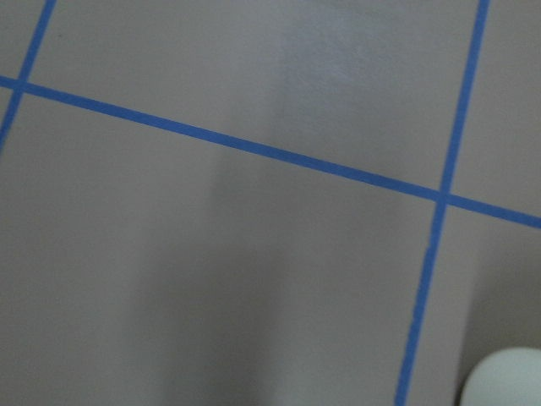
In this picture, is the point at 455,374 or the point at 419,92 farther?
the point at 419,92

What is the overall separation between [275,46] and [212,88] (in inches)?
2.81

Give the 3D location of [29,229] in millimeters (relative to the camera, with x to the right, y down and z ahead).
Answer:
(-218, 25, 351)

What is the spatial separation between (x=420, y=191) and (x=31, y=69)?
37.9 cm

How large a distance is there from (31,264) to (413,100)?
1.234 feet

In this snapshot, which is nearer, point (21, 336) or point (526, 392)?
point (526, 392)

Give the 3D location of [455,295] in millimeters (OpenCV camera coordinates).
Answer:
(160, 82, 340)

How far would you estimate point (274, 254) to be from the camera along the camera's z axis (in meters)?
0.35

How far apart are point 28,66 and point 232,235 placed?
0.25 meters

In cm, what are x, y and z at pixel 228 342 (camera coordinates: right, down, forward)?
(-3.7, 12.2, 33.8)

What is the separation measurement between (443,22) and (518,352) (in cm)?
30.0

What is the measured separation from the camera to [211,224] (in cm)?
35.0

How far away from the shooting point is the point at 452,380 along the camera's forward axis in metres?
0.33

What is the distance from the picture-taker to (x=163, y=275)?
0.34 meters

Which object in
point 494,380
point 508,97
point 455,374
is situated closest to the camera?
point 494,380

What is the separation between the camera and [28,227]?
35.1 cm

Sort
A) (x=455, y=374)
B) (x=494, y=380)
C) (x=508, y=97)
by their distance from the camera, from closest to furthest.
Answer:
1. (x=494, y=380)
2. (x=455, y=374)
3. (x=508, y=97)

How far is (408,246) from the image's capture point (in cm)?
34.6

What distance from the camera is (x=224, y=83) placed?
36.5cm

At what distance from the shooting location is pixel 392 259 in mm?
345

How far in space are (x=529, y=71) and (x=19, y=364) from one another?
530mm

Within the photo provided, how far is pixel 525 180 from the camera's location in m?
0.35
